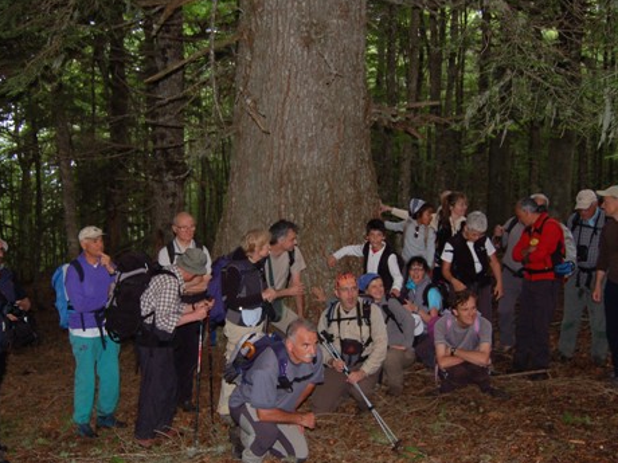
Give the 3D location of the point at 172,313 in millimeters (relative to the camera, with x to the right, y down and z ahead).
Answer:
(-1279, 769, 5582)

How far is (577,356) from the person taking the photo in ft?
26.7

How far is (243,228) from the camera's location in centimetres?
740

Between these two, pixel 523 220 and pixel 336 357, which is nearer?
pixel 336 357

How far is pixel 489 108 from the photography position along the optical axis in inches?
278

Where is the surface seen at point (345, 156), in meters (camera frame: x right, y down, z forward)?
(0.44, -0.91, 7.30)

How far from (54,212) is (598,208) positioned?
15916 mm

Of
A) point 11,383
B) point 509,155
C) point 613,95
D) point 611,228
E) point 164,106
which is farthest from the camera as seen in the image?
point 509,155

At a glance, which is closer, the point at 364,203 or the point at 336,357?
the point at 336,357

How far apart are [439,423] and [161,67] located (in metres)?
7.86

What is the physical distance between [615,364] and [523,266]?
1521mm

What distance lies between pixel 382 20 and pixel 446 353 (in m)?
10.4

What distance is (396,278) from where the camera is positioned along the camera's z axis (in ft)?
24.1

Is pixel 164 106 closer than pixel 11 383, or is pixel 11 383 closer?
pixel 11 383

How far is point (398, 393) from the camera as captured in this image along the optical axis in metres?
6.76

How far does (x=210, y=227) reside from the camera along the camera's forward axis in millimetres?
30685

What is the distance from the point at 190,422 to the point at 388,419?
205cm

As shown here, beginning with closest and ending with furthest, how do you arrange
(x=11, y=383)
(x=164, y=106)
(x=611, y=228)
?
(x=611, y=228)
(x=11, y=383)
(x=164, y=106)

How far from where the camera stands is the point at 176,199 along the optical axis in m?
11.0

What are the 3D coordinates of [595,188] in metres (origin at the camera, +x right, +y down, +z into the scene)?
(12.64, -1.88, 26.86)

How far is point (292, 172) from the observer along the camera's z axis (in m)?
7.14

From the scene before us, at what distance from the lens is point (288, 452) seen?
5159 mm

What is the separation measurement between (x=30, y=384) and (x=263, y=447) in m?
4.81
